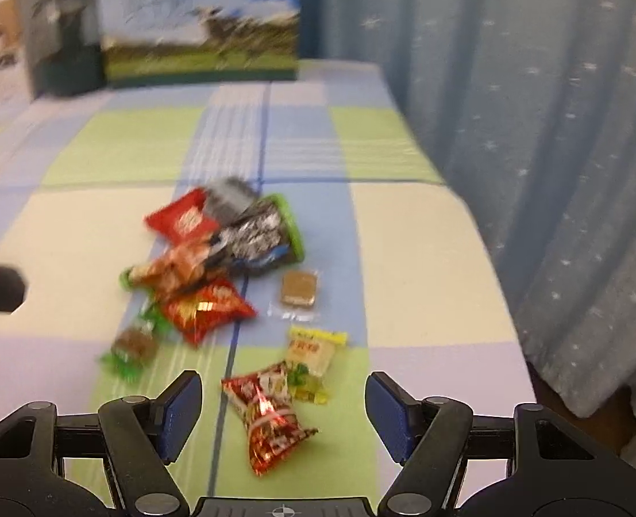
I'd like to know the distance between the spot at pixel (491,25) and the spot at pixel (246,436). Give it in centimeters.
72.1 cm
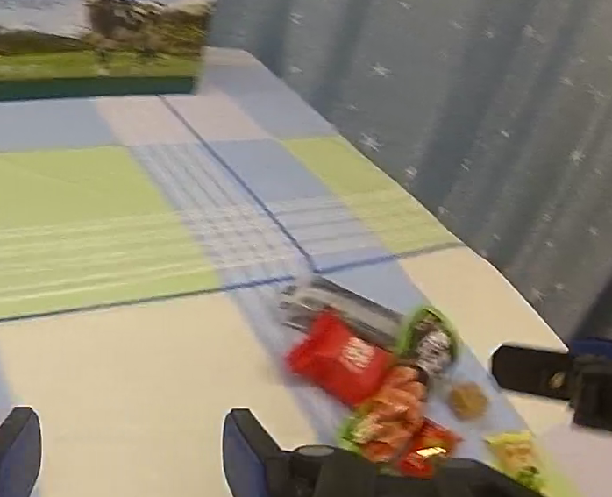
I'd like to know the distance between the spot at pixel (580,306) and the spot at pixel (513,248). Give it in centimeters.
18.3 cm
